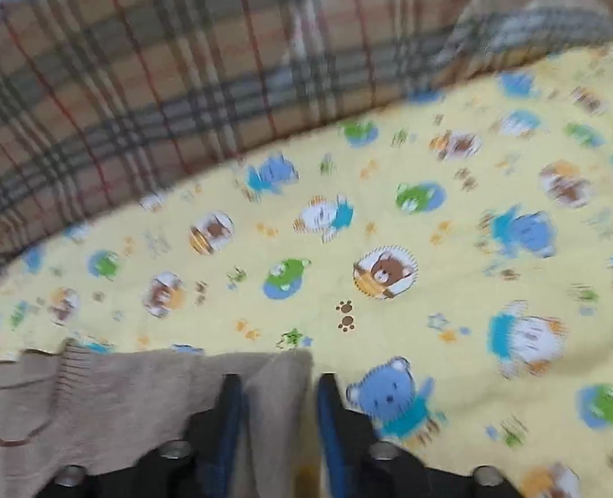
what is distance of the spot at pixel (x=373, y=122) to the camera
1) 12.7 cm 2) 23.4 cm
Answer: 2) 23.4 cm
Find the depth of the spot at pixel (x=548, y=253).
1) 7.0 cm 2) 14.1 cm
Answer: 2) 14.1 cm
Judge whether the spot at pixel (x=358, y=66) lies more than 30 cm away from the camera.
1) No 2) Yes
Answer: 1) No
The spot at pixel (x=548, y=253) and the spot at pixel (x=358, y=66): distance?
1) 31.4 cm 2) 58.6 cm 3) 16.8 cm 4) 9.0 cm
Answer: 3) 16.8 cm
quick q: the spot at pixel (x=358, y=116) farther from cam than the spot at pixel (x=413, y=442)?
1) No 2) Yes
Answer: 2) Yes
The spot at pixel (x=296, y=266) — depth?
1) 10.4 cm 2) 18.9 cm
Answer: 2) 18.9 cm
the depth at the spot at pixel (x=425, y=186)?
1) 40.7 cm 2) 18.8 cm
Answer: 2) 18.8 cm
